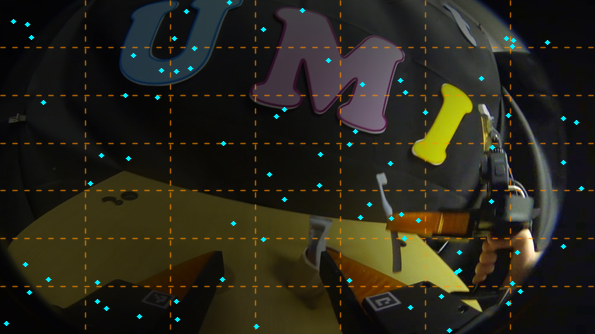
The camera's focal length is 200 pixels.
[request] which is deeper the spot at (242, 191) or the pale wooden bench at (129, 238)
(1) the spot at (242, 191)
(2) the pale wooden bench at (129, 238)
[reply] (1) the spot at (242, 191)
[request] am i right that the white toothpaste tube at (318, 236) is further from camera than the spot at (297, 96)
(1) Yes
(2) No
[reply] (2) No
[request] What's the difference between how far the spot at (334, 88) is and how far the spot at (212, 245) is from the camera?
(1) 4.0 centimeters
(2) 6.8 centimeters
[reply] (2) 6.8 centimeters
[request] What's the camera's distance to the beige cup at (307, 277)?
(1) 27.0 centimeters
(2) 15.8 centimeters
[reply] (1) 27.0 centimeters
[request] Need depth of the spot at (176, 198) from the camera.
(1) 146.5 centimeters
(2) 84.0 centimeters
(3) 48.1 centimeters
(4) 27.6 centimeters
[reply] (3) 48.1 centimeters
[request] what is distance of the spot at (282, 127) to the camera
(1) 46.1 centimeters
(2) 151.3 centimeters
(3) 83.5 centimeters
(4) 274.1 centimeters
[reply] (1) 46.1 centimeters
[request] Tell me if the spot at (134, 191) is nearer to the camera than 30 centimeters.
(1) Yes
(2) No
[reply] (2) No
